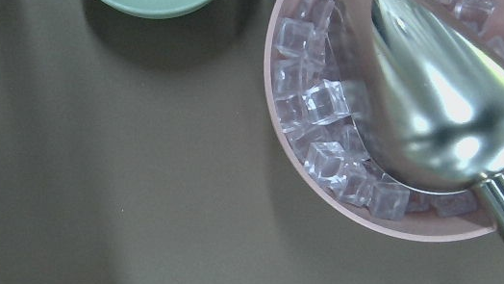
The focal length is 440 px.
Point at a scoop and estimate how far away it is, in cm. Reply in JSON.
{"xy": [426, 88], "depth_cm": 25.6}
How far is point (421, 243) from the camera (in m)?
0.351
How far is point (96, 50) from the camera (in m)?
0.342
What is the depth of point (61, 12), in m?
0.341
